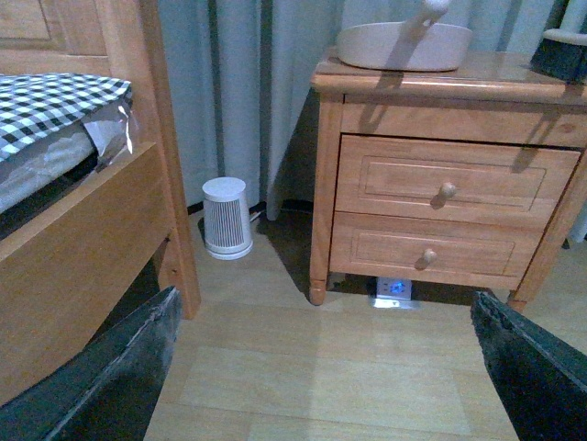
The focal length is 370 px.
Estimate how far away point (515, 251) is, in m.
0.683
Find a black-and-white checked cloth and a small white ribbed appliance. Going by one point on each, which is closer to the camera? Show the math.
Black-and-white checked cloth: pixel (39, 105), depth ≈ 38.8 cm
Small white ribbed appliance: pixel (227, 224), depth ≈ 93.8 cm
Compare the depths: 38.8 < 93.8
Closer to the camera: black-and-white checked cloth
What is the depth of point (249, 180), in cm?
100.2
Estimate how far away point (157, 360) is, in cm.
8.7
